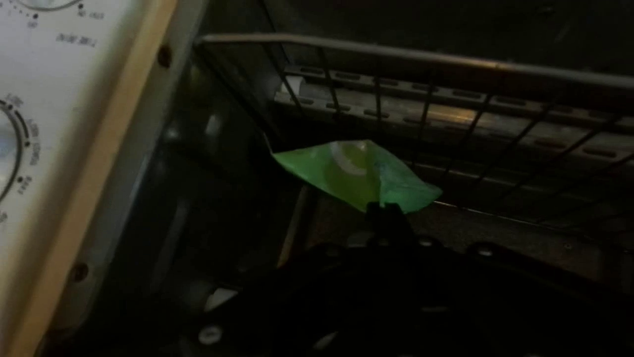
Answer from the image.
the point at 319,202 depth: 32.0 cm
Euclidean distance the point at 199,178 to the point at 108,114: 5.0 cm
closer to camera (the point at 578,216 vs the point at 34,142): the point at 34,142
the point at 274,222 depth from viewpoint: 27.1 cm
